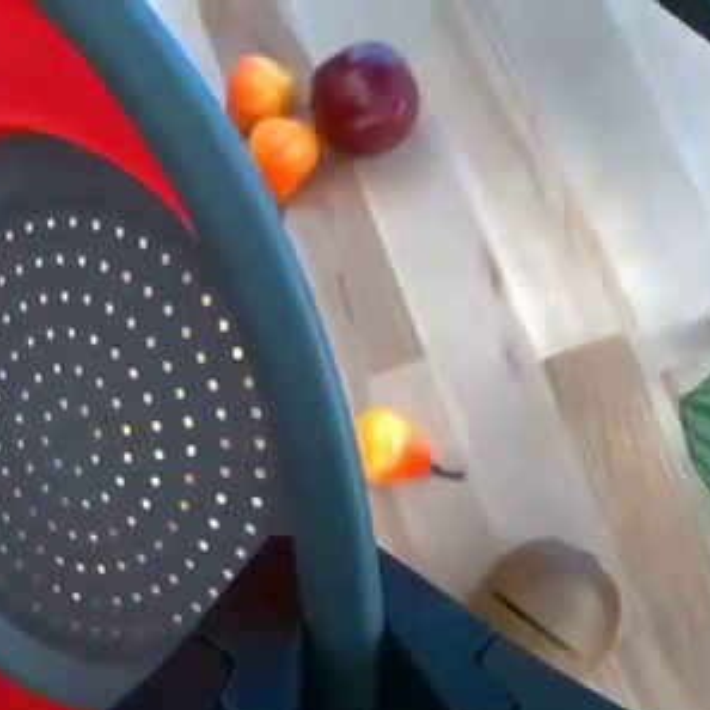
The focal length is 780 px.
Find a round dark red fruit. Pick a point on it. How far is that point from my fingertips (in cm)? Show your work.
Where the fingertips would meet: pixel (330, 561), depth ≈ 10.9 cm
Round dark red fruit: pixel (364, 80), depth ≈ 32.5 cm
Ahead = object depth - fingertip depth = 32.5 - 10.9 = 21.6 cm
Right of the fingertips ≈ 3.5 cm
Down from the fingertips ≈ -16.6 cm
Distance = sqrt(ahead^2 + right^2 + down^2) = sqrt(21.6^2 + 3.5^2 + (-16.6)^2) = 27.5 cm
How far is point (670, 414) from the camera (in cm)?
32.1
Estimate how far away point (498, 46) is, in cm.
36.1
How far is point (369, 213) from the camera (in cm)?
35.8
